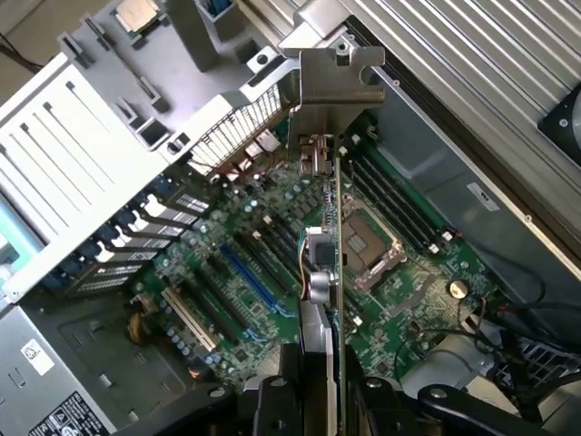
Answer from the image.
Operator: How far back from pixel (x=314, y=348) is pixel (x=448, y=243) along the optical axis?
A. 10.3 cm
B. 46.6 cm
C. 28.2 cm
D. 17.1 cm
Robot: C. 28.2 cm
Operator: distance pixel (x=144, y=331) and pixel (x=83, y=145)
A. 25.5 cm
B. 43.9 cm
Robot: A. 25.5 cm
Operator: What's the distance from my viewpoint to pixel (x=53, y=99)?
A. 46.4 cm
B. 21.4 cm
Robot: A. 46.4 cm
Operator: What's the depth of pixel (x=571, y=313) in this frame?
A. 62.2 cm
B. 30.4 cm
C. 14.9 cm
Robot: B. 30.4 cm
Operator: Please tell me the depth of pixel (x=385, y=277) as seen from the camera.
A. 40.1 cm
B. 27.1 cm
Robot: A. 40.1 cm
